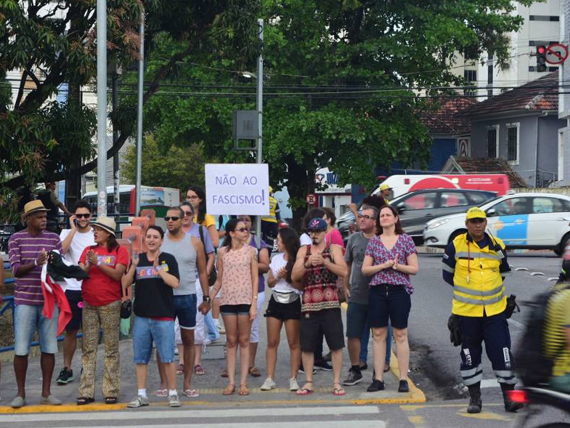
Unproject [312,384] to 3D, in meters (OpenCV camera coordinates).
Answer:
(0.28, 1.76, 9.87)

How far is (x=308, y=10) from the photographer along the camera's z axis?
3667 cm

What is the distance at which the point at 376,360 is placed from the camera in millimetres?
9567

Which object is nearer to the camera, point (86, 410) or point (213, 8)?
point (86, 410)

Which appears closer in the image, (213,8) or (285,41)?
(213,8)

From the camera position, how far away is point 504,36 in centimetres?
4042

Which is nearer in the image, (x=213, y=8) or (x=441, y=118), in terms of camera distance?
(x=213, y=8)

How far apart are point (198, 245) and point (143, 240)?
5.46 feet

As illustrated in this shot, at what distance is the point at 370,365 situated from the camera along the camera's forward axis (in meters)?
11.3

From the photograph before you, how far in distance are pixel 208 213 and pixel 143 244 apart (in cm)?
176

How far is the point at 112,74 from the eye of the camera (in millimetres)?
18617

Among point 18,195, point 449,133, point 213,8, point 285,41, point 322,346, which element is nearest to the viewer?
point 322,346

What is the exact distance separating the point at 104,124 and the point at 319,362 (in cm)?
549

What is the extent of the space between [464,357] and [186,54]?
1434 cm

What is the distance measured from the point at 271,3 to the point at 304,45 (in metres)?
2.26

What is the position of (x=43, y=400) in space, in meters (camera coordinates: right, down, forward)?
(-2.36, 1.83, 9.40)

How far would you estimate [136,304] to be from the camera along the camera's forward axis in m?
9.29

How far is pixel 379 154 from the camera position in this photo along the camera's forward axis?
3700 centimetres

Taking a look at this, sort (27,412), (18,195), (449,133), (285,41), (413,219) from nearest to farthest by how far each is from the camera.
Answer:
(27,412)
(18,195)
(413,219)
(285,41)
(449,133)

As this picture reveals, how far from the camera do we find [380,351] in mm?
9520

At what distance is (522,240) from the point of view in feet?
78.5

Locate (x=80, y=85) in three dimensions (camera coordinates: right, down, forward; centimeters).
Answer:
(-349, -220, 1643)

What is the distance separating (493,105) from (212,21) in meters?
32.7
